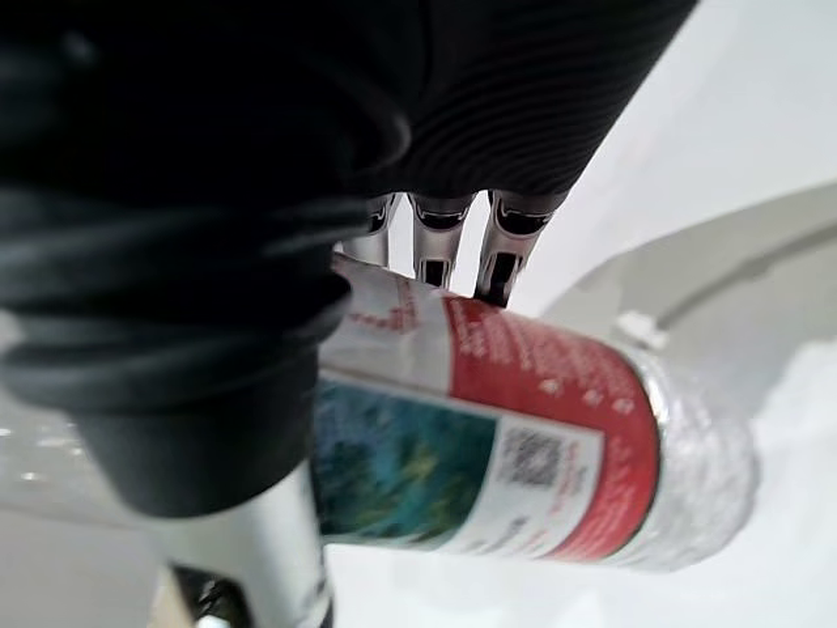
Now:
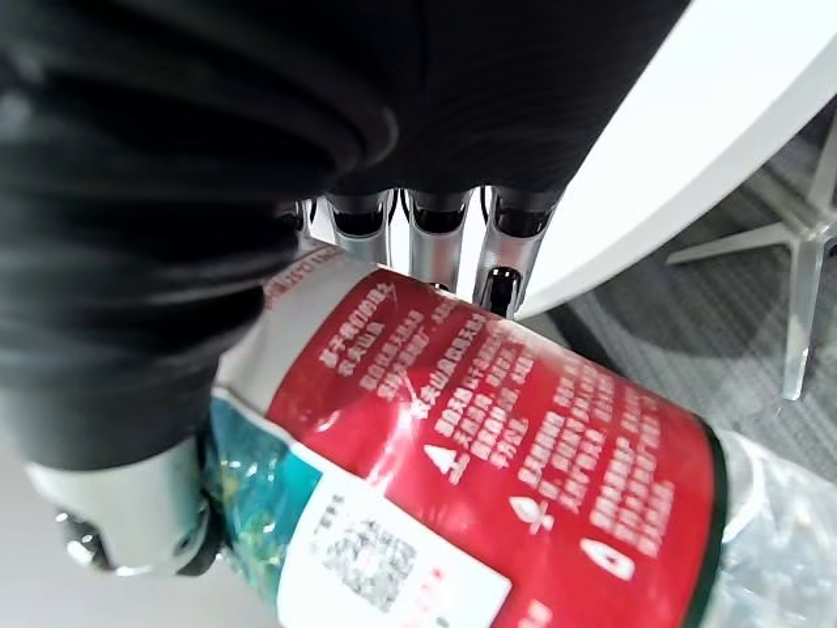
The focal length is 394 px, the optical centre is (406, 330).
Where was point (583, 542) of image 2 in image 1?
moved
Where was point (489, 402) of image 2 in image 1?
moved
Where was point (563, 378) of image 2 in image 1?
moved
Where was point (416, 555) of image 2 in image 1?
moved
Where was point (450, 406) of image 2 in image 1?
moved
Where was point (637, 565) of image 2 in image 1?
moved
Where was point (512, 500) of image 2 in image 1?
moved
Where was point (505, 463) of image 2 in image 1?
moved
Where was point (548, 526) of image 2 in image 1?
moved
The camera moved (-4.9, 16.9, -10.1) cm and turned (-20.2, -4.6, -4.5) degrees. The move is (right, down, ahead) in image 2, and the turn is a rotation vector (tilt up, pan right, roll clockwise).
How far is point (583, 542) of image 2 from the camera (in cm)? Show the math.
In image 1: it moved, so can't triangulate
Estimated depth ≈ 6.5 cm
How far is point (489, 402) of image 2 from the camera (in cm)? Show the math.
In image 1: it moved, so can't triangulate
Estimated depth ≈ 7.6 cm
